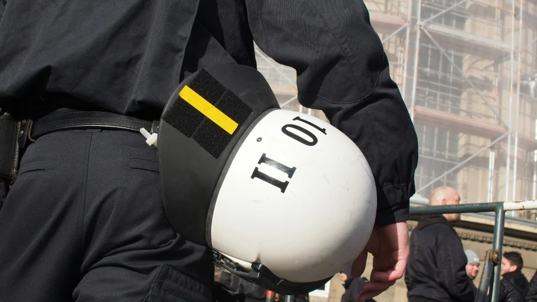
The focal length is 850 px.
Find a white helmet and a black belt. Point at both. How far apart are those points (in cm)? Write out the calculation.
White helmet: at (262, 182), depth ≈ 117.4 cm
Black belt: at (83, 122), depth ≈ 123.5 cm
Offset in the image plane ≈ 27.4 cm
Depth offset = 123.5 - 117.4 = 6.1 cm
Total distance = √(offset in the image plane² + depth offset²) = √(27.4² + 6.1²) = 28.1 cm
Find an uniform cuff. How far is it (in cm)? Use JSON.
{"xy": [393, 204], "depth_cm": 129.9}
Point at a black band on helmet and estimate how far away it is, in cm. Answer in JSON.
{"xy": [204, 139], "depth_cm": 119.9}
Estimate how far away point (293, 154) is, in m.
1.19
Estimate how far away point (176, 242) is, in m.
1.21
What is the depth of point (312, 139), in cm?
121.5
